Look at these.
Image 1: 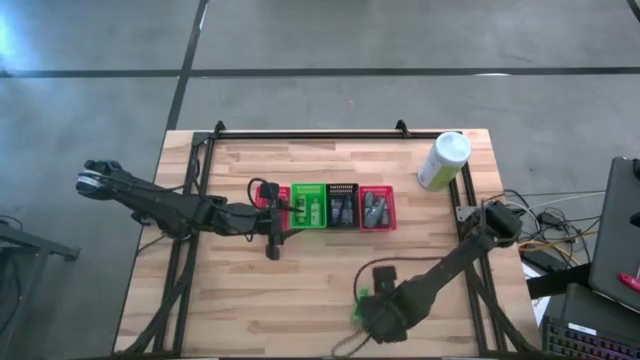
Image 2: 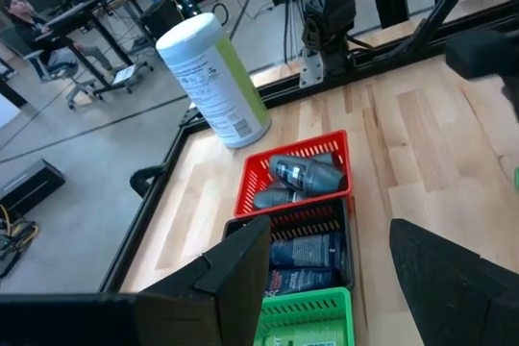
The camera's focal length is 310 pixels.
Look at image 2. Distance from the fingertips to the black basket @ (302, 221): 28 centimeters.
